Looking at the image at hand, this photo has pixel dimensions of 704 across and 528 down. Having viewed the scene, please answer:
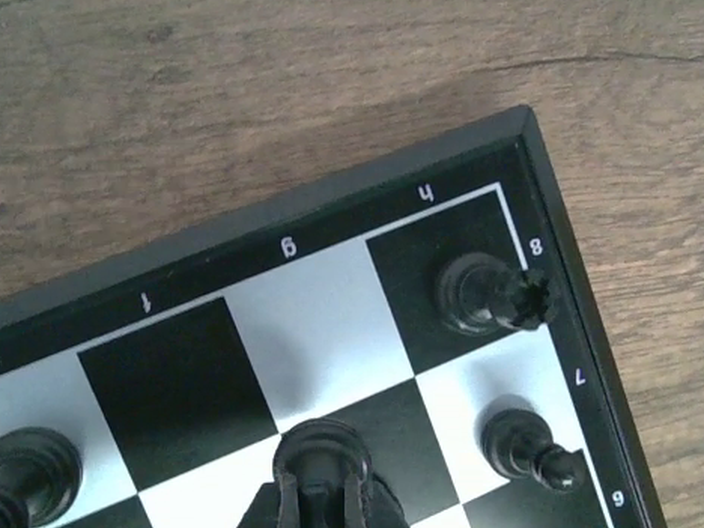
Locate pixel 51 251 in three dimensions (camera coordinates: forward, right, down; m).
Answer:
(0.129, -0.067, -0.003)

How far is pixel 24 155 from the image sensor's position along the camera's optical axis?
12.8 cm

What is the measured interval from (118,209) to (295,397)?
58mm

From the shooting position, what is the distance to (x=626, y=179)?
157 mm

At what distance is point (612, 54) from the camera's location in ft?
0.510

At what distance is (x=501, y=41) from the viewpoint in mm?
150

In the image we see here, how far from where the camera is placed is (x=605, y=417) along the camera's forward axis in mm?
138

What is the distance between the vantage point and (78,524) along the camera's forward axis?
0.374ft

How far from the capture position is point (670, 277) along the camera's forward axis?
6.27 inches

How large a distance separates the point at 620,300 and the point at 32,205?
0.146 metres

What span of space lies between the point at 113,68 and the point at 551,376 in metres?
0.121

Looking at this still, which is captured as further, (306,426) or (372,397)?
(372,397)

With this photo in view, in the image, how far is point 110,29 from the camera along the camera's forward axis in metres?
0.131

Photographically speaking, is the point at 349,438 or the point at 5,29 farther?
the point at 5,29

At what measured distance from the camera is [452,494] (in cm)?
13.0

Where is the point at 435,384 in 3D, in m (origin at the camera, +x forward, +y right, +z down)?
(0.129, 0.018, 0.027)

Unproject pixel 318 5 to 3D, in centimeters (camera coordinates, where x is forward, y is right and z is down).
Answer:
(14.1, -0.8, -6.0)

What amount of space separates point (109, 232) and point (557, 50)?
0.386 ft

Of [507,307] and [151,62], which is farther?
[151,62]

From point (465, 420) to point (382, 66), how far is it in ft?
0.277

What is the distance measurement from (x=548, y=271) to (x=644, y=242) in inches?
1.58
